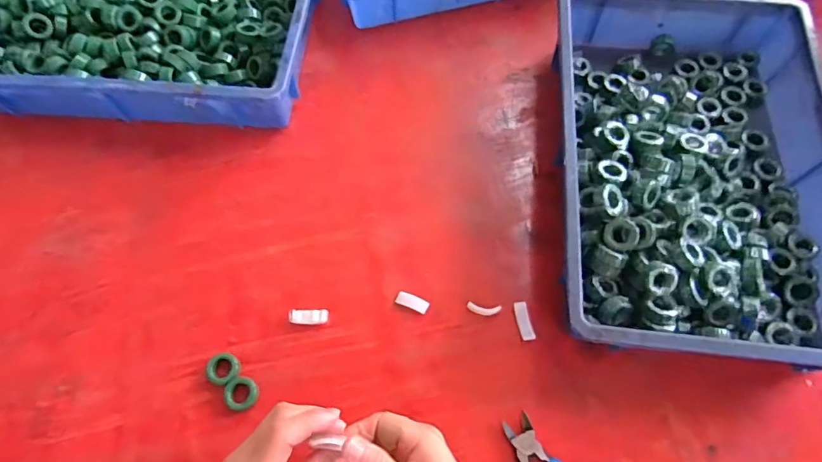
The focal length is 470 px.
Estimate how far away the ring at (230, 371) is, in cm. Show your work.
Edges: (205, 369), (240, 369)
Physical span ≈ 3.5 cm
Span in the image = 240 - 205 = 35 px
Distance = focal length × physical span / span in the image = 470 × 3.5 / 35 = 47.0 cm
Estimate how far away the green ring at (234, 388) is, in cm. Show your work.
Edges: (240, 375), (240, 412)
Physical span ≈ 3.5 cm
Span in the image = 412 - 375 = 37 px
Distance = focal length × physical span / span in the image = 470 × 3.5 / 37 = 44.5 cm
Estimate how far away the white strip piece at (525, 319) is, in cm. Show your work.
Edges: (517, 302), (529, 341)
Physical span ≈ 4.2 cm
Span in the image = √((529 - 517)² + (341 - 302)²) = 41 px
Distance = focal length × physical span / span in the image = 470 × 4.2 / 41 = 48.1 cm
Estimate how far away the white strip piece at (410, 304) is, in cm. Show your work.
Edges: (396, 295), (428, 309)
Physical span ≈ 3.7 cm
Span in the image = √((428 - 396)² + (309 - 295)²) = 35 px
Distance = focal length × physical span / span in the image = 470 × 3.7 / 35 = 49.7 cm
